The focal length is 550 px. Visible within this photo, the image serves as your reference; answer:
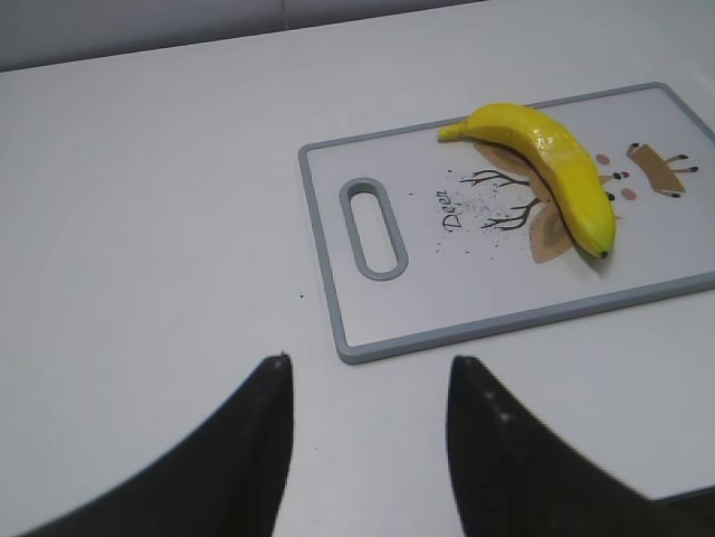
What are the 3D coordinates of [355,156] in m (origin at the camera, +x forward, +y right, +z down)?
(0.500, -0.005, -0.088)

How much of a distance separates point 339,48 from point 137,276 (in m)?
0.346

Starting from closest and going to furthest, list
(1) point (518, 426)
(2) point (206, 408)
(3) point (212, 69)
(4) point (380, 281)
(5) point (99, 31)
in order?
(1) point (518, 426)
(2) point (206, 408)
(4) point (380, 281)
(3) point (212, 69)
(5) point (99, 31)

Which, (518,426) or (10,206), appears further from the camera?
(10,206)

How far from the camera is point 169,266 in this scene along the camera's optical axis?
43.5 centimetres

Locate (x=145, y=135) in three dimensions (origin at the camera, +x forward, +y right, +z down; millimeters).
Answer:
(539, -211, -113)

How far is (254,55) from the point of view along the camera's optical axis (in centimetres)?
62.1

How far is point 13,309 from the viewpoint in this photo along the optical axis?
0.416 metres

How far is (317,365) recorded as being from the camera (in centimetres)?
37.5

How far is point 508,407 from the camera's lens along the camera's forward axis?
0.094 meters

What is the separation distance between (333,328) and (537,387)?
14.2cm

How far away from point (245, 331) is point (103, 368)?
0.322 feet

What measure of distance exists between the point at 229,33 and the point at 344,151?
0.285m

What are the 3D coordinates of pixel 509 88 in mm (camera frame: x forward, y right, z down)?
(557, 150, -165)

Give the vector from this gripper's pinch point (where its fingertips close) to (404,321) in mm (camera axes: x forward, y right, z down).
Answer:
(267, 29, 17)

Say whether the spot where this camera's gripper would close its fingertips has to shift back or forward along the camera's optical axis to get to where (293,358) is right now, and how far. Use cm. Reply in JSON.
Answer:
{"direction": "forward", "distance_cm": 25.9}

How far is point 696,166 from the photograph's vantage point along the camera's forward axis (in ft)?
1.537

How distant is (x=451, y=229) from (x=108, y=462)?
11.33 inches

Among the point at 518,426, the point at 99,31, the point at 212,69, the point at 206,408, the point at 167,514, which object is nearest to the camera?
the point at 167,514

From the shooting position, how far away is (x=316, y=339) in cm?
38.8

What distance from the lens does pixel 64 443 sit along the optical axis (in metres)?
0.349

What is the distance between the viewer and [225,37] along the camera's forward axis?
67.9cm

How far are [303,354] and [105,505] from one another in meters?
0.318

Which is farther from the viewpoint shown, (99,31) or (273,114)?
(99,31)

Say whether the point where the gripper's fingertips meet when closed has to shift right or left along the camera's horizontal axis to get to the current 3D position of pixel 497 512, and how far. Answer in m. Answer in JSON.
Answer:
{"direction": "right", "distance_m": 0.019}

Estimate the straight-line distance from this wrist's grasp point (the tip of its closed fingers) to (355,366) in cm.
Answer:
25.7

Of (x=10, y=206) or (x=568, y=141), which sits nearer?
(x=568, y=141)
